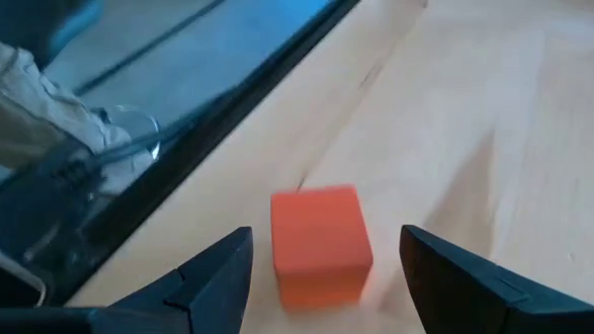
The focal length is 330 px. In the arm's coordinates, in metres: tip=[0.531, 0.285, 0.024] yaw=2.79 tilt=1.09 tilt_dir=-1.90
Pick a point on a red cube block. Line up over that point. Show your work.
Red cube block: pixel (318, 243)
Going straight down, the gripper lands at: (329, 239)
Error right in the image ≈ -0.004 m
Error up in the image ≈ -0.008 m
Image right, in the arm's axes = (cos(yaw), sin(yaw)) = (cos(2.79), sin(2.79)) = (-0.939, 0.344)
Image up, in the arm's axes = (-sin(yaw), cos(yaw)) = (-0.344, -0.939)
Move = error right × image right + error up × image up = -0.004 × (-0.939, 0.344) + (-0.008) × (-0.344, -0.939) = (0.007, 0.006) m
Goal = tip + move = (0.531, 0.285) + (0.007, 0.006) = (0.538, 0.291) m
Distance to move = √(0.007² + 0.006²) = 0.009 m
Lined up before the move (within 0.02 m)? 0.009 < 0.02, so yes
